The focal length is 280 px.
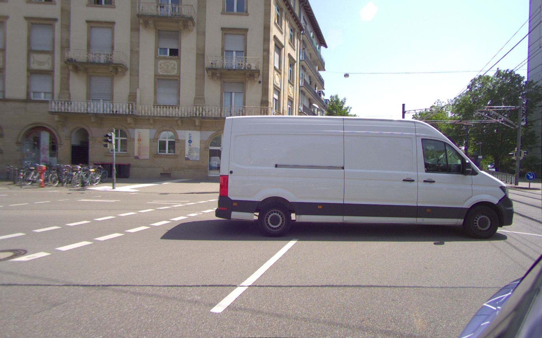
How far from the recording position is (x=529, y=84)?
172 feet

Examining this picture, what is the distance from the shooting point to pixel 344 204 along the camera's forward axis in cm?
590

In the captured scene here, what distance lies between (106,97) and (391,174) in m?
22.1

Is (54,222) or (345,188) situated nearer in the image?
(345,188)

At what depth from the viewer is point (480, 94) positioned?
62107mm

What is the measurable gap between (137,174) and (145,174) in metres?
0.62

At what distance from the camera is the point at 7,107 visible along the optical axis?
20.9 meters

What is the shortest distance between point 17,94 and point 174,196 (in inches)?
675

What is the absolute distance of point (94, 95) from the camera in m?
21.4

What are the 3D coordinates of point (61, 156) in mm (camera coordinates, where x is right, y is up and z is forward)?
(-15487, 682, 21068)

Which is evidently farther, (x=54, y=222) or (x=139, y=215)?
(x=139, y=215)

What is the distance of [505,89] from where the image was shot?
55568 mm

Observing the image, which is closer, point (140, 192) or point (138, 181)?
point (140, 192)

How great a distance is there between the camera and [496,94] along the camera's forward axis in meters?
55.7

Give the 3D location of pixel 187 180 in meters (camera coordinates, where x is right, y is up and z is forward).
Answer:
(-5.92, -1.03, 20.72)

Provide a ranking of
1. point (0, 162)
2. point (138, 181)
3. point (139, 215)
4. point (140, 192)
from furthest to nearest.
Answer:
point (0, 162) > point (138, 181) > point (140, 192) > point (139, 215)

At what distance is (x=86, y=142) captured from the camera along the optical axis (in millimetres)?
23076

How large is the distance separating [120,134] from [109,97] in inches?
200

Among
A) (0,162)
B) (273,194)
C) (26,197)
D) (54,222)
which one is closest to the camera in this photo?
(273,194)

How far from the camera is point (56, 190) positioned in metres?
14.8

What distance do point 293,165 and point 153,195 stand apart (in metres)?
9.93

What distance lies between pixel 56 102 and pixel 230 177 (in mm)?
21586

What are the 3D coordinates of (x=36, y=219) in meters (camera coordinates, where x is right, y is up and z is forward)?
(-6.12, -1.37, 7.42)
